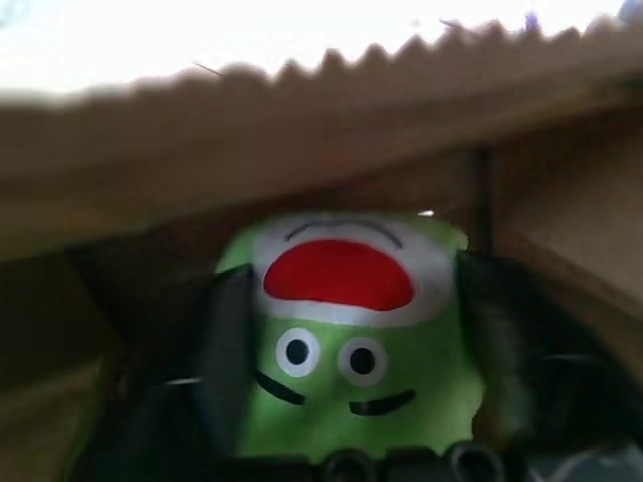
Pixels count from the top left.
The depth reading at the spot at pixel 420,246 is 98 mm.
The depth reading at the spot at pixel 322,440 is 86 mm.
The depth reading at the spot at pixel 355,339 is 89 mm.
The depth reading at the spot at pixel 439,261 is 96 mm.
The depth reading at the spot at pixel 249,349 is 91 mm.
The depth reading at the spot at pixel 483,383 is 85 mm.
